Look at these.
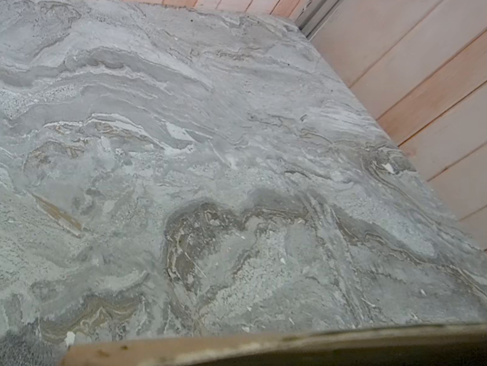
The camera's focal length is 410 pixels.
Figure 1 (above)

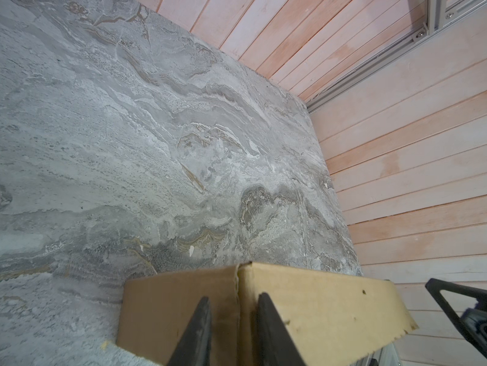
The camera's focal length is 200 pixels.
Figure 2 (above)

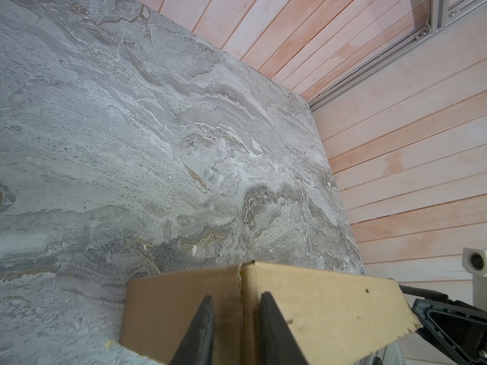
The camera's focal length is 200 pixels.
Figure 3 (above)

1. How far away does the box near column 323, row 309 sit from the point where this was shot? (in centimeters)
It's roughly 12.9 cm from the lens.
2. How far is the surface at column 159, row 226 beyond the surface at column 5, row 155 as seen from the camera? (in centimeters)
My estimate is 7.3 cm.
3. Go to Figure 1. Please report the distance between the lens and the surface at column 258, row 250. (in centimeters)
The camera is 43.5 cm from the surface at column 258, row 250.
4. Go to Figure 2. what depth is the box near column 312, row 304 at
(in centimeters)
Estimated at 12.6 cm.
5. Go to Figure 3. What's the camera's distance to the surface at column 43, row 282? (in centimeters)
It's roughly 15.5 cm from the lens.
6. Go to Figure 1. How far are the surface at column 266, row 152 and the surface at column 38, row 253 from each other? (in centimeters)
Roughly 32.3 cm.
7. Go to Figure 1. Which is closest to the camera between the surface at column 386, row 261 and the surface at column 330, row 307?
That's the surface at column 330, row 307.
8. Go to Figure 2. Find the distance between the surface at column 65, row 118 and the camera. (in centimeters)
Depth: 20.0 cm.
